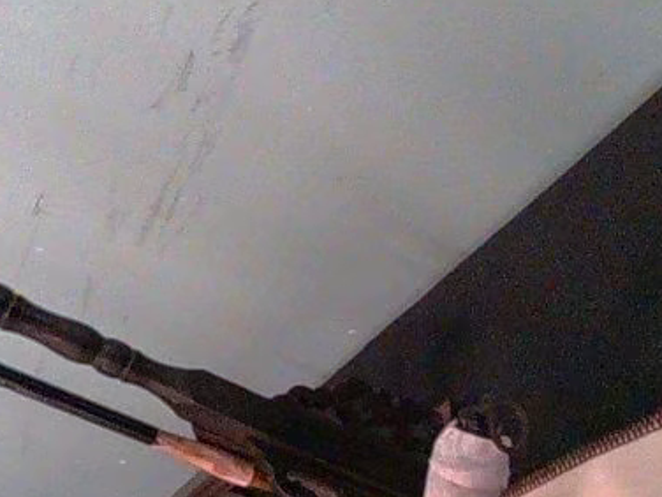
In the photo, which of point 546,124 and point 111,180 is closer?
point 546,124

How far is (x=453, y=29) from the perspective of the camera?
313 millimetres

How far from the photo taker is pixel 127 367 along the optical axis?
8.86 inches

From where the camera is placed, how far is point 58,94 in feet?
1.158

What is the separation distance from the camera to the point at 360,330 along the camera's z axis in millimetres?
458

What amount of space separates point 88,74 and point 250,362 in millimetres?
231

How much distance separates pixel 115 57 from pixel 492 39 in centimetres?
17.4

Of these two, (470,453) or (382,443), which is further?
(382,443)

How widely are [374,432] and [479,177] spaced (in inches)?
6.17

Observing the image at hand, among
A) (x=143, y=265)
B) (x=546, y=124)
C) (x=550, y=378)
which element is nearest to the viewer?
(x=550, y=378)

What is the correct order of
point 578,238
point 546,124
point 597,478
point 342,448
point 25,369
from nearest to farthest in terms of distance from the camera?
point 597,478 < point 342,448 < point 578,238 < point 546,124 < point 25,369

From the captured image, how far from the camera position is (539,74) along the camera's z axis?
1.060 feet

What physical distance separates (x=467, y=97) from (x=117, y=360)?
20.4 cm

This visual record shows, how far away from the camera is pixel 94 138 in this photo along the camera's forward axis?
0.370 meters

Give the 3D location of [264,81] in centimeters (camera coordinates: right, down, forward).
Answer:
(-3.1, -7.8, 33.9)

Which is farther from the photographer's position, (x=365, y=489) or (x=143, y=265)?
(x=143, y=265)

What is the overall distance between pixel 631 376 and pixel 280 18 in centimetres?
20.8

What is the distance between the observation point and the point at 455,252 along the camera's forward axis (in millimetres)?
402

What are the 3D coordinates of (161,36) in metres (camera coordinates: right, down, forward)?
(-0.078, -0.096, 0.327)

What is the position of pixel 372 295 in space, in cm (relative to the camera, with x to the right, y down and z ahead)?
(2.6, 3.0, 43.3)

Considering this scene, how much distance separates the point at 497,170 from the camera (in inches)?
14.17

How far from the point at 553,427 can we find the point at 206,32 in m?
0.228

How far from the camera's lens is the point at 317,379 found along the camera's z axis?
19.69 inches
